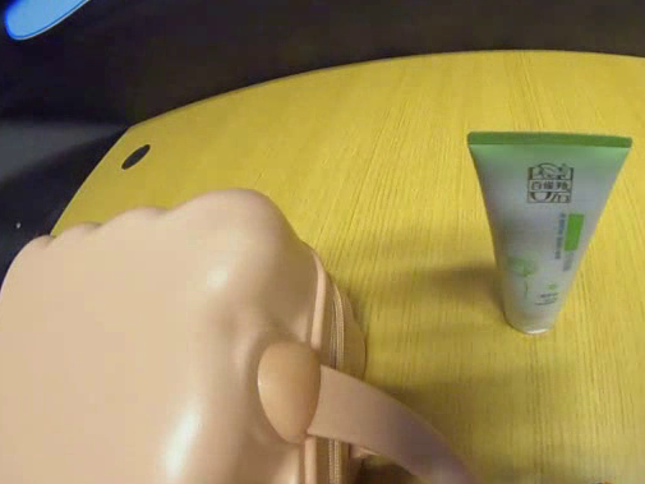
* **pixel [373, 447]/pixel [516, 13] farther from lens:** pixel [516, 13]
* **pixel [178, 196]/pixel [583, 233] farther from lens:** pixel [178, 196]
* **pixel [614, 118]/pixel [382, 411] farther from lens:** pixel [614, 118]
